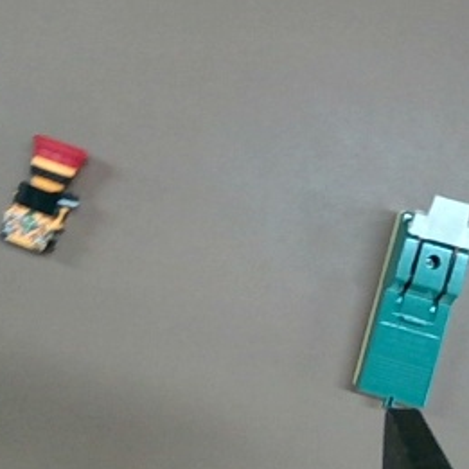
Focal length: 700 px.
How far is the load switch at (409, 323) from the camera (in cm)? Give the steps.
Actual size ≈ 13.8 cm
Edges: (387, 405), (444, 199)
Size in the image = √((444 − 387)² + (405 − 199)²) = 214 px
Distance = focal length × actual size ÷ size in the image = 700 × 13.8 ÷ 214 = 45.1 cm
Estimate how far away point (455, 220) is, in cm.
41.7
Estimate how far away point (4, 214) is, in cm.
48.9
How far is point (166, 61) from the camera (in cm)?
49.6
